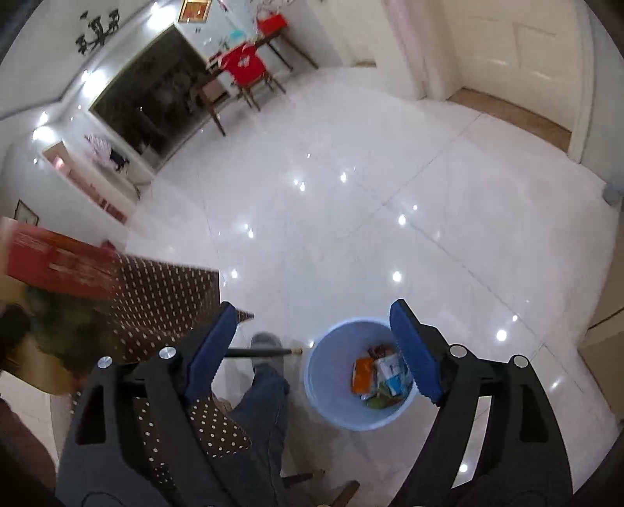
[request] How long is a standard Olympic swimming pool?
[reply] An Olympic swimming pool is 50 metres long.
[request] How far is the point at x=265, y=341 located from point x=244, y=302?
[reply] 0.250 meters.
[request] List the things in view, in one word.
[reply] Bin, trash, gripper, leg, cloth, floor, chair, table, door
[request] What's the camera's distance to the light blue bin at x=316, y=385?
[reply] 0.468 meters.
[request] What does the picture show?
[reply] A black gripper with blue pads is held over a light blue bin with some trash in it, on a shiny white tiled floor.
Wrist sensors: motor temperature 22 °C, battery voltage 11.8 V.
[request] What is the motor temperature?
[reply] The motor temperature is 22 °C.
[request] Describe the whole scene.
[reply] The view looks down on a bright room with a glossy white tiled floor, where a light blue bin holding some trash sits near a person's leg in jeans. A dark gripper with blue pads frames the bottom, and a brown cloth with white dots is on the left. In the background there are red-covered seats by a table, a large dark panel or window on the wall, and a pale door.
